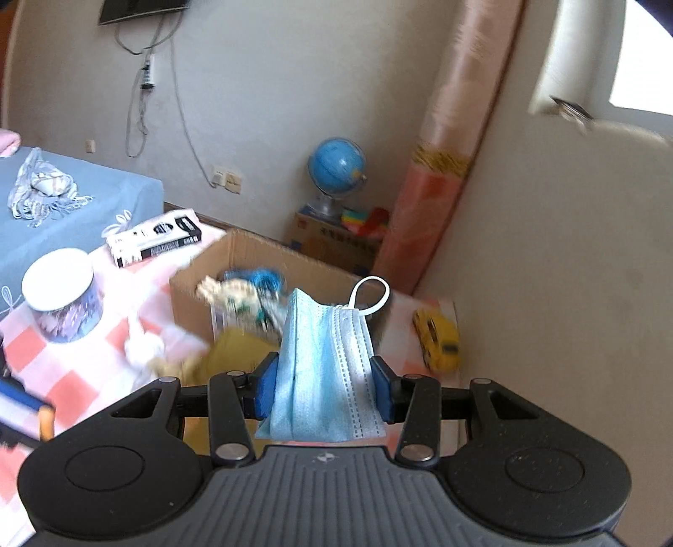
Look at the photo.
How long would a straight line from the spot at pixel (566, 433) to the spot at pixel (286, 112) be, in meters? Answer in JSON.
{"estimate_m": 1.34}
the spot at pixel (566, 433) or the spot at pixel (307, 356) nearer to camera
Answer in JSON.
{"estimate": "spot at pixel (566, 433)"}
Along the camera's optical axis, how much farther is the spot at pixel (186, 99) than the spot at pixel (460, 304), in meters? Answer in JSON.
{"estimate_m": 0.66}
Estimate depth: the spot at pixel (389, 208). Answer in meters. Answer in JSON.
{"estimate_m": 1.24}
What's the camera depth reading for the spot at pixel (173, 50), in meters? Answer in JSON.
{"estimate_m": 1.03}
